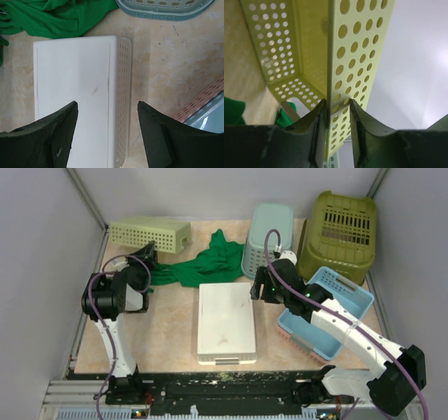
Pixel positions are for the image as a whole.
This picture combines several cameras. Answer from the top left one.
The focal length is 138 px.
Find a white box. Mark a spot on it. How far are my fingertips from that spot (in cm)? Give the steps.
Where the fingertips would meet: at (108, 103), depth ≈ 14.9 cm
White box: at (73, 87), depth ≈ 26.4 cm
Ahead = object depth − fingertip depth = 26.4 − 14.9 = 11.5 cm
Right of the fingertips ≈ -7.0 cm
Down from the fingertips ≈ -1.5 cm
Straight-line distance = √(ahead² + right² + down²) = √(11.5² + (-7.0)² + (-1.5)²) = 13.5 cm
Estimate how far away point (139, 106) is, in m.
0.14
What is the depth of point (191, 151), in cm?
5.5
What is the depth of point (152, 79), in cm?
29.6
